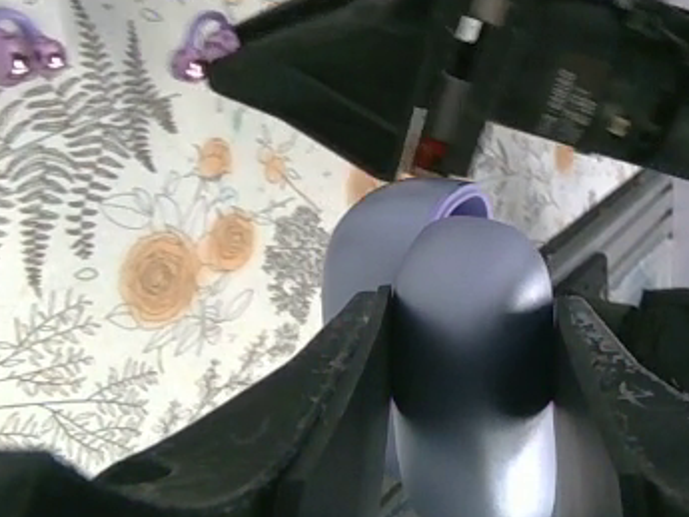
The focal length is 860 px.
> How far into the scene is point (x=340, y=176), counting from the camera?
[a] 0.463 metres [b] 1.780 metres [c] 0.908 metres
[a]
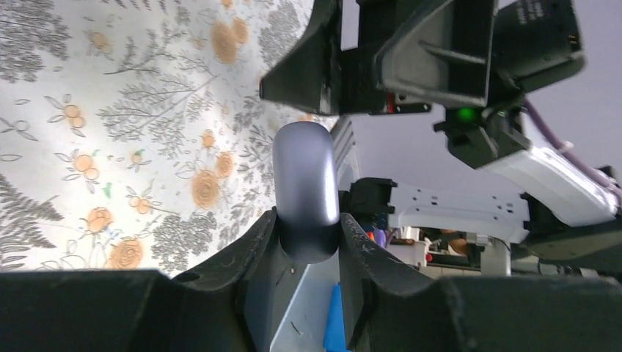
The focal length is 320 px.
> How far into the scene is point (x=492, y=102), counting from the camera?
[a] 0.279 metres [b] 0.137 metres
[a]
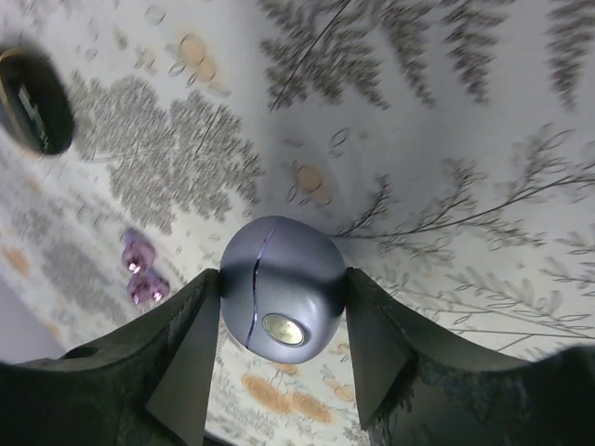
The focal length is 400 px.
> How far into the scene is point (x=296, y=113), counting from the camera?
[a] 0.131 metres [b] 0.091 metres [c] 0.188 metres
[a]
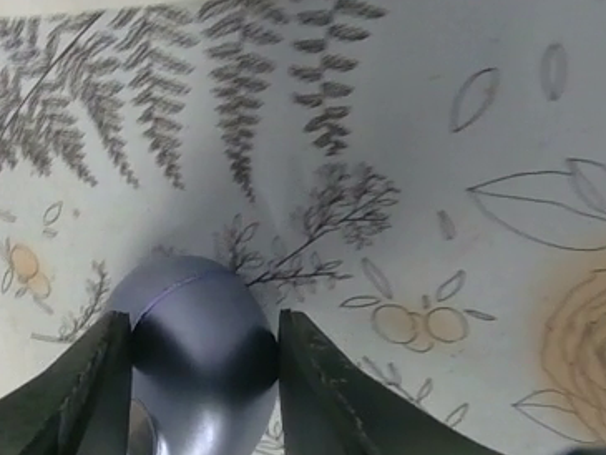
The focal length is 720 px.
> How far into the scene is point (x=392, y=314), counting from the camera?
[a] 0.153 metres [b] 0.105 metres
[a]
